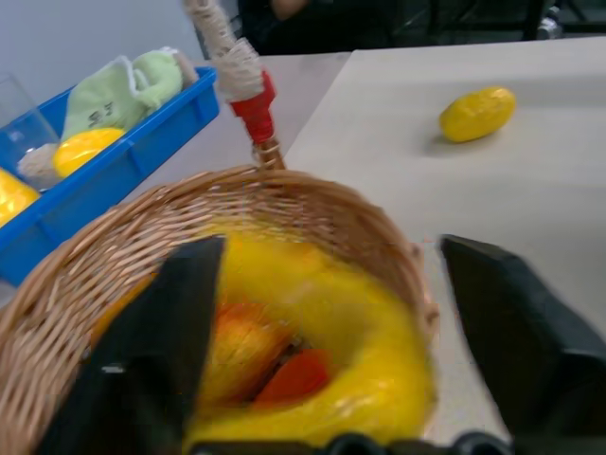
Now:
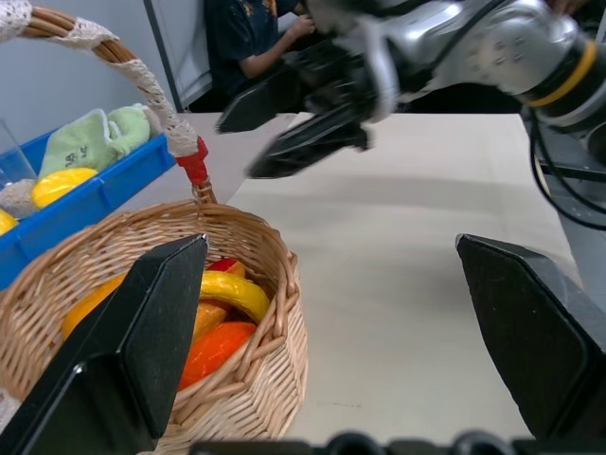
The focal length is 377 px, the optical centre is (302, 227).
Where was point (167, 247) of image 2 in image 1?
on the gripper
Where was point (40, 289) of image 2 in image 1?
[54, 298]
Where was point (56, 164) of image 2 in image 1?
[79, 125]
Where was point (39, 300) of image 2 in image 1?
[55, 312]
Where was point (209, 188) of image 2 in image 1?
[275, 148]
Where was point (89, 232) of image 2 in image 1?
[115, 216]
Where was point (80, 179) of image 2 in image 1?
[105, 142]
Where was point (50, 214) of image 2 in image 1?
[73, 186]
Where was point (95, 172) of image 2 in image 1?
[122, 132]
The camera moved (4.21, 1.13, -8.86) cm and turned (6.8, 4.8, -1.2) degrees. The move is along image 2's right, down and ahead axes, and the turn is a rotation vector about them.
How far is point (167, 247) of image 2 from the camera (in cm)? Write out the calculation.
In image 1: it moves with the camera, so can't triangulate
Depth by eye ≈ 8.7 cm
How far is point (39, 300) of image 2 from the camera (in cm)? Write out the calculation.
In image 1: (55, 312)
Lens distortion: small
Corrected for the turn = (55, 312) rotated by (-6.8, -4.8, 1.2) degrees = (-5, 362)
Shift in y = 362 - 300 = 62 px
Pixels from centre = 362 - 227 = 135 px
Depth = (focal length * move down - pixels from centre * move ahead) / shift = (377 * 1.13 - 135 * (-8.86)) / 62 = (426.01 - (-1196.1)) / 62 = 1622.11 / 62 = 26.2 cm
